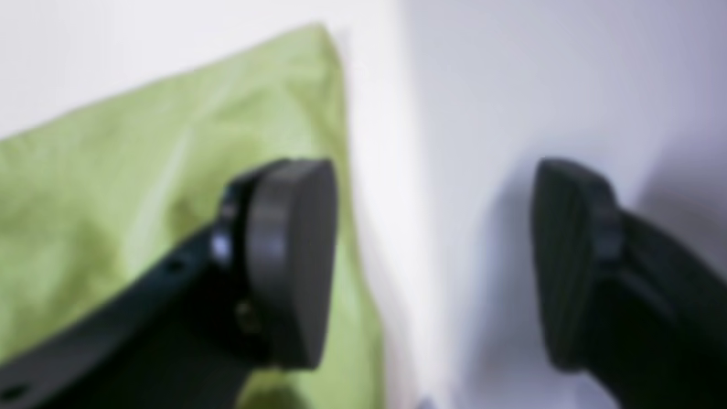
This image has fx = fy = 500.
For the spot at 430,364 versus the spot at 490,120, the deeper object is the spot at 490,120.
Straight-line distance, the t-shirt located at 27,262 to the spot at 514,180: 19.3 centimetres.
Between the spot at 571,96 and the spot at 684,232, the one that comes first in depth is the spot at 684,232.
